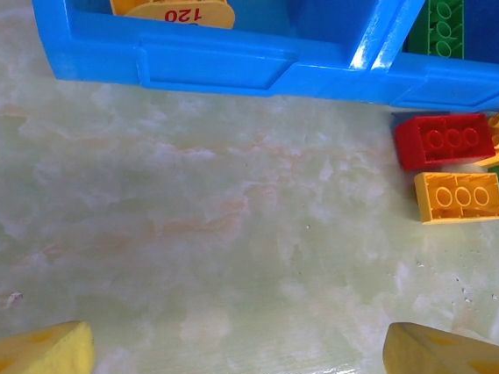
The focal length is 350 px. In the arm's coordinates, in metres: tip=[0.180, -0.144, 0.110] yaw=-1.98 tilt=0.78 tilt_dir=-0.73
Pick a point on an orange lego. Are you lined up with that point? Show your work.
Orange lego: at (460, 196)
Going straight down, the gripper lands at: (184, 302)
Gap right in the image ≈ 0.181 m
Gap up in the image ≈ 0.070 m
Image right, in the arm's axes = (cos(yaw), sin(yaw)) = (cos(-1.98), sin(-1.98)) = (-0.398, -0.917)
Image up, in the arm's axes = (-sin(yaw), cos(yaw)) = (0.917, -0.398)
Move = gap right × image right + gap up × image up = 0.181 × (-0.398, -0.917) + 0.070 × (0.917, -0.398) = (-0.008, -0.194) m
New position = tip + move = (0.180, -0.144) + (-0.008, -0.194) = (0.172, -0.338) m
Length of the move = √((-0.008)² + (-0.194)²) = 0.194 m
Lined up (within 0.02 m)? 0.194 ≥ 0.02, so no
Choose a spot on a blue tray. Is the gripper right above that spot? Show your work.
Blue tray: at (208, 63)
Going straight down, the gripper lands at: (184, 302)
Gap right in the image ≈ -0.001 m
Gap up in the image ≈ 0.113 m
Image right, in the arm's axes = (cos(yaw), sin(yaw)) = (cos(-1.98), sin(-1.98)) = (-0.398, -0.917)
Image up, in the arm's axes = (-sin(yaw), cos(yaw)) = (0.917, -0.398)
Move = gap right × image right + gap up × image up = -0.001 × (-0.398, -0.917) + 0.113 × (0.917, -0.398) = (0.104, -0.044) m
New position = tip + move = (0.180, -0.144) + (0.104, -0.044) = (0.284, -0.188) m
Length of the move = √(0.104² + (-0.044)²) = 0.113 m
Lined up (within 0.02 m)? 0.113 ≥ 0.02, so no
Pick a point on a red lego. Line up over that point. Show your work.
Red lego: at (445, 140)
Going straight down, the gripper lands at: (184, 302)
Gap right in the image ≈ 0.168 m
Gap up in the image ≈ 0.107 m
Image right, in the arm's axes = (cos(yaw), sin(yaw)) = (cos(-1.98), sin(-1.98)) = (-0.398, -0.917)
Image up, in the arm's axes = (-sin(yaw), cos(yaw)) = (0.917, -0.398)
Move = gap right × image right + gap up × image up = 0.168 × (-0.398, -0.917) + 0.107 × (0.917, -0.398) = (0.031, -0.197) m
New position = tip + move = (0.180, -0.144) + (0.031, -0.197) = (0.211, -0.341) m
Length of the move = √(0.031² + (-0.197)²) = 0.199 m
Lined up before the move (within 0.02 m)? 0.199 ≥ 0.02, so no
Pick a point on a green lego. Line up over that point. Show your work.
Green lego: at (445, 26)
Going straight down, the gripper lands at: (184, 302)
Gap right in the image ≈ 0.174 m
Gap up in the image ≈ 0.193 m
Image right, in the arm's axes = (cos(yaw), sin(yaw)) = (cos(-1.98), sin(-1.98)) = (-0.398, -0.917)
Image up, in the arm's axes = (-sin(yaw), cos(yaw)) = (0.917, -0.398)
Move = gap right × image right + gap up × image up = 0.174 × (-0.398, -0.917) + 0.193 × (0.917, -0.398) = (0.108, -0.236) m
New position = tip + move = (0.180, -0.144) + (0.108, -0.236) = (0.288, -0.380) m
Length of the move = √(0.108² + (-0.236)²) = 0.260 m
Lined up before the move (within 0.02 m)? 0.260 ≥ 0.02, so no
